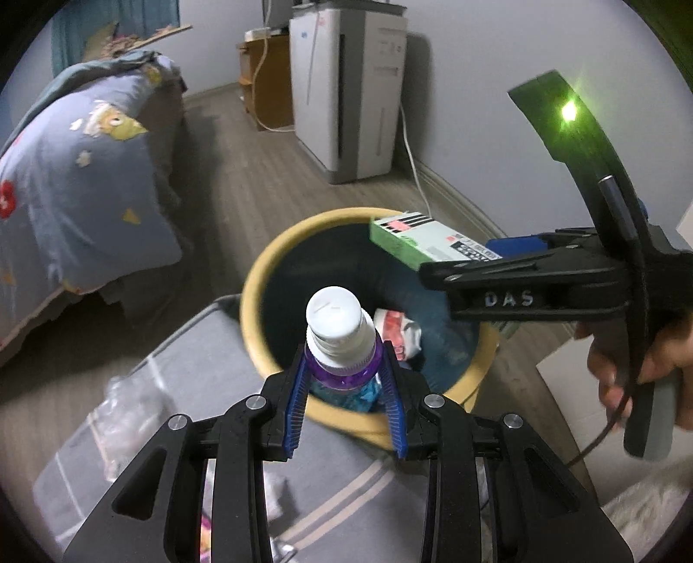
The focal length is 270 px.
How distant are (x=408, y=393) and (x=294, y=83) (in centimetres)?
102.3

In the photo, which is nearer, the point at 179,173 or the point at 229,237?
the point at 229,237

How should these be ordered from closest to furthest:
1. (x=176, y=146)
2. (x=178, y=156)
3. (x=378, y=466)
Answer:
1. (x=378, y=466)
2. (x=178, y=156)
3. (x=176, y=146)

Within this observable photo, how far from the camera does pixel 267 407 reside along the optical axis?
7.4 centimetres

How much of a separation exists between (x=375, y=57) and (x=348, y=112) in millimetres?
186

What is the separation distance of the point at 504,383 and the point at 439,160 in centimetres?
63.3

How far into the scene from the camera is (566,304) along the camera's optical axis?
0.073 metres

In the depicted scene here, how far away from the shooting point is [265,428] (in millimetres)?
70

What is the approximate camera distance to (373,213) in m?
0.322

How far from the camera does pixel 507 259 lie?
0.357ft

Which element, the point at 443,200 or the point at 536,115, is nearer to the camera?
the point at 536,115

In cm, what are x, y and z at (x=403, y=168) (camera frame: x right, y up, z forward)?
(19.7, 41.5, 85.9)

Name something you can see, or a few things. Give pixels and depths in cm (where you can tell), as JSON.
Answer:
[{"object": "white appliance", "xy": [347, 91], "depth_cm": 57.2}, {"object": "blue cartoon quilt", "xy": [74, 173]}, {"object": "white cap", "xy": [336, 316], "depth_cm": 8.7}]

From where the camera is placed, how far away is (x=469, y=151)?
0.590m

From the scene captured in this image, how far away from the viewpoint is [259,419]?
2.76 inches

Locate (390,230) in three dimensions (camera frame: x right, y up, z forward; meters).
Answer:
(0.031, 0.040, 0.186)

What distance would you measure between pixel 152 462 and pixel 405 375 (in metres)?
0.091

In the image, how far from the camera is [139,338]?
47.5 cm
